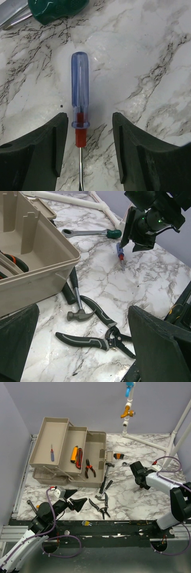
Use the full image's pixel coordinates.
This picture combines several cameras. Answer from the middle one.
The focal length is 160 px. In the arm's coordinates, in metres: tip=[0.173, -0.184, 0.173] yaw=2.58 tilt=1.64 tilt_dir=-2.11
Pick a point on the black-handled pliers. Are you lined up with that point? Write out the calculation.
Black-handled pliers: at (97, 340)
Going straight down, the gripper lands at: (56, 366)
Offset right in the picture ≈ 0.070 m
Offset up in the picture ≈ 0.051 m
Picture right, in the arm's axes = (cos(yaw), sin(yaw)) = (cos(2.58), sin(2.58)) = (-0.846, 0.533)
Picture up, in the arm's axes = (-sin(yaw), cos(yaw)) = (-0.533, -0.846)
Move = offset right × picture right + offset up × picture up = 0.070 × (-0.846, 0.533) + 0.051 × (-0.533, -0.846) = (-0.086, -0.006) m
New position = tip + move = (0.173, -0.184) + (-0.086, -0.006) = (0.087, -0.190) m
Distance to move = √((-0.086)² + (-0.006)²) = 0.086 m
Lined up (within 0.02 m)? 0.086 ≥ 0.02, so no
